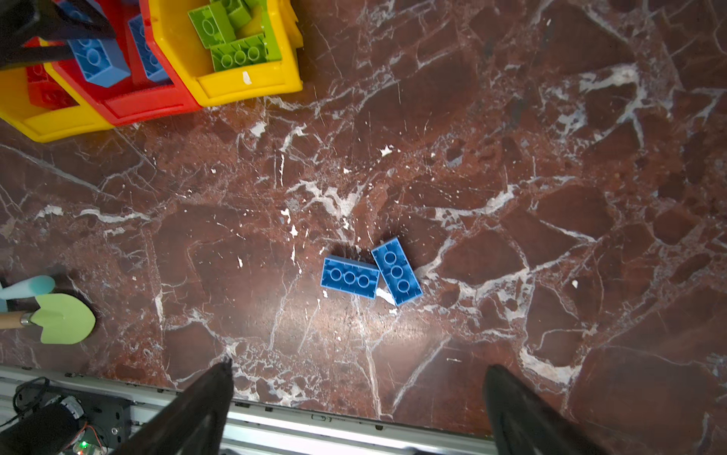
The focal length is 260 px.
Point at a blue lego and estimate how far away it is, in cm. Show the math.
Position in the image: (390, 256)
Endpoints: (383, 278), (410, 265)
Span in pixels = sqrt((410 - 383)^2 + (278 - 265)^2) = 30 px
Physical span ≈ 3.3 cm
Depth = focal length * physical span / span in pixels = 260 * 3.3 / 30 = 28.6 cm
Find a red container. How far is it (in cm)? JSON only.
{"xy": [137, 100], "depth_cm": 28.7}
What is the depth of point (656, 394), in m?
0.270
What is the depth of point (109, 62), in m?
0.249
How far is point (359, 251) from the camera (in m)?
0.306
